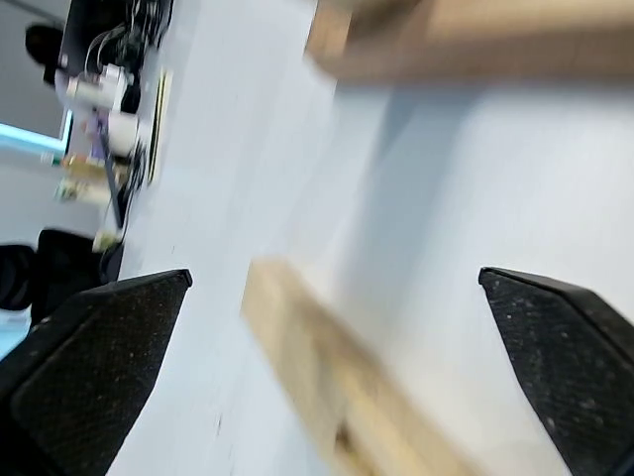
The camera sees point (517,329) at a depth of eight centimetres.
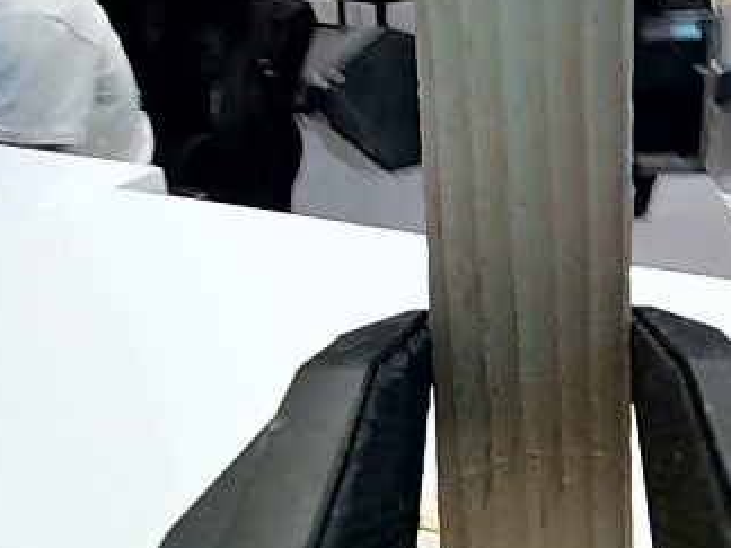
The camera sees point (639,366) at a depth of eight centimetres.
